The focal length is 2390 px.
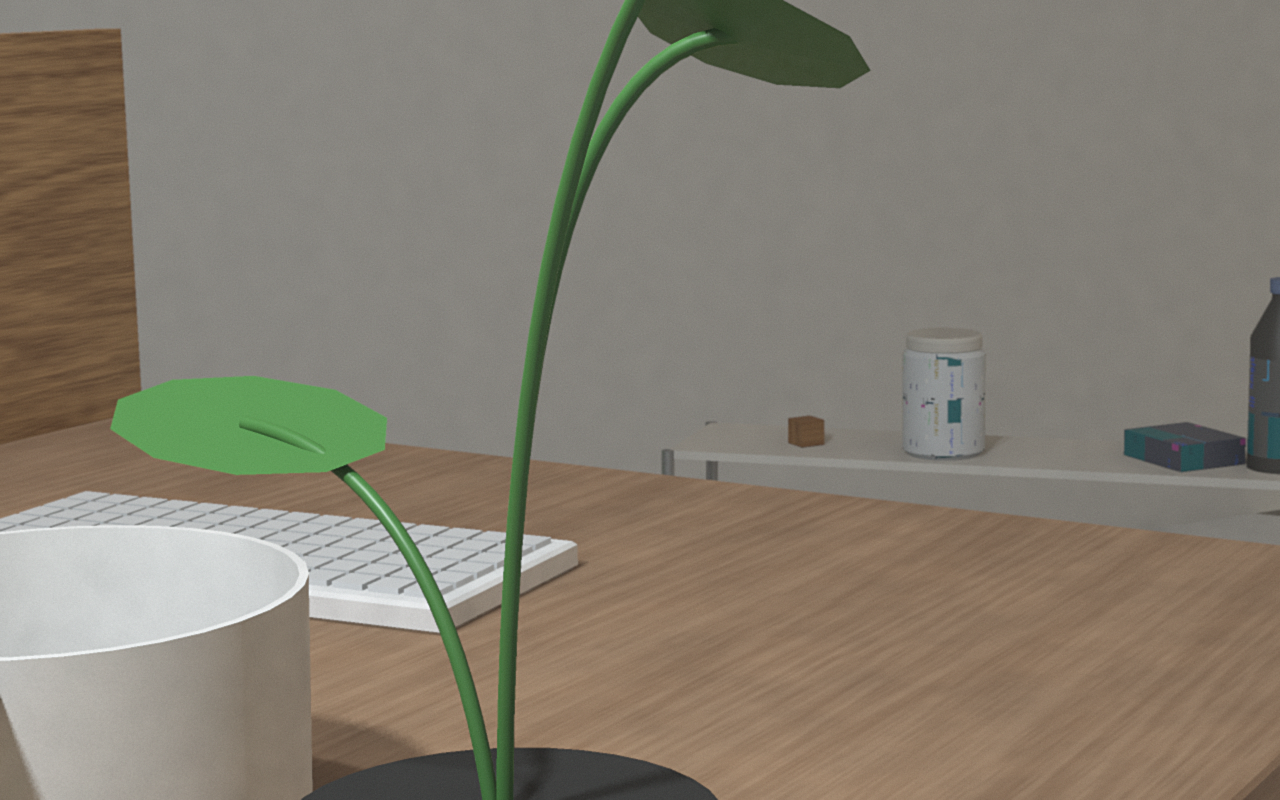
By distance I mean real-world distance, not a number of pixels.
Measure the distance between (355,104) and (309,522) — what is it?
9.659ft

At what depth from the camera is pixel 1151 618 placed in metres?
1.066

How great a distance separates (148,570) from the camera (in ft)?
2.834

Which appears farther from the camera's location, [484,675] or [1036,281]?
[1036,281]

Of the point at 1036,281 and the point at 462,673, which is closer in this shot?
the point at 462,673

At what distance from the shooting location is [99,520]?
121.7cm

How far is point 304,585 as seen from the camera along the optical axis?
0.779 m

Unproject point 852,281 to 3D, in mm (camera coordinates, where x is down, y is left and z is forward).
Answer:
(-226, -406, 4574)

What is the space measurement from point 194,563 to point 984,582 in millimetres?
424

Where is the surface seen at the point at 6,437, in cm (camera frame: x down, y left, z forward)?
(2.4, 39.9, 150.6)

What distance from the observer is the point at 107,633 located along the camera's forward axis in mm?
869

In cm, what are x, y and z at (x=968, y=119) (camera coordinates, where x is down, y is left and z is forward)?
(-54.3, -63.6, 463.4)

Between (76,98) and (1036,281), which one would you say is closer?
(76,98)

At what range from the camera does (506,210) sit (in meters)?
4.232

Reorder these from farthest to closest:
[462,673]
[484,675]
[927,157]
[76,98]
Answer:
[927,157] → [76,98] → [484,675] → [462,673]

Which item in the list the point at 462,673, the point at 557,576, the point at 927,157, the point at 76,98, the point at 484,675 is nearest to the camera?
the point at 462,673

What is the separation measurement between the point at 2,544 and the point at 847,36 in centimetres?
49.0

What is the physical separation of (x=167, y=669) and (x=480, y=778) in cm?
18.6

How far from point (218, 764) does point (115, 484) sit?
0.670 metres

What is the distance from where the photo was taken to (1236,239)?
195.84 inches

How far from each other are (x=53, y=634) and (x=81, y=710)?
0.166m

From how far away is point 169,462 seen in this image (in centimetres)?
143.9

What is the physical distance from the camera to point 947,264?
4664 millimetres
